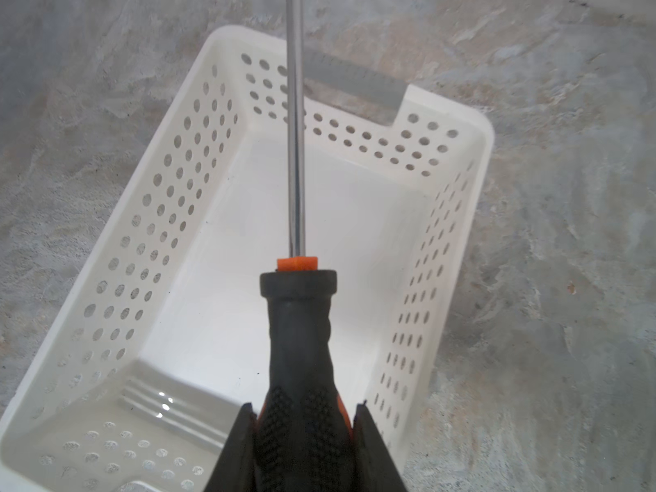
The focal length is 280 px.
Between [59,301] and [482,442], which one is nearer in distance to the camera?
[482,442]

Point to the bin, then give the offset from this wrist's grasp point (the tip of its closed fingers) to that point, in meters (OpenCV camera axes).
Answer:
(159,203), offset (-0.124, -0.084, 0.115)

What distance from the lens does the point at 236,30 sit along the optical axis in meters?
0.205

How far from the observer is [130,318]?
0.698 ft

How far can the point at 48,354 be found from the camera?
158 mm

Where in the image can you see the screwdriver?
(299, 323)

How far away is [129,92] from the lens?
0.298 meters

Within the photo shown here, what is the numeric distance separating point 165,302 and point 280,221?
0.410 ft

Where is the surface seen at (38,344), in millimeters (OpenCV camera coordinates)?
(-258, 82, 235)

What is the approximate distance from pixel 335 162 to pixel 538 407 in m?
0.263

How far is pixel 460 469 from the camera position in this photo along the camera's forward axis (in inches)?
8.49

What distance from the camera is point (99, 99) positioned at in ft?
0.969

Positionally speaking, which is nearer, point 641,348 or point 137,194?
point 137,194

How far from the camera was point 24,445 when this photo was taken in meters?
0.150

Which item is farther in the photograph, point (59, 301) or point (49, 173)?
point (49, 173)

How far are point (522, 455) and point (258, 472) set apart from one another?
0.835 feet

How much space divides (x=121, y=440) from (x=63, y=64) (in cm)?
37.0

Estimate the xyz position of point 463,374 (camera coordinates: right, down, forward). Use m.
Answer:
(0.114, 0.102, 0.233)

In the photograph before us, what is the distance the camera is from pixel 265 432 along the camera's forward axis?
0.070 m
